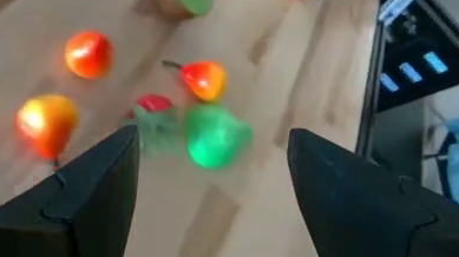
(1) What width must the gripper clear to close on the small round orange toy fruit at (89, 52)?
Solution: My estimate is 29 millimetres.
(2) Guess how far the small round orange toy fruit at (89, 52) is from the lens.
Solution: I'd estimate 234 millimetres.
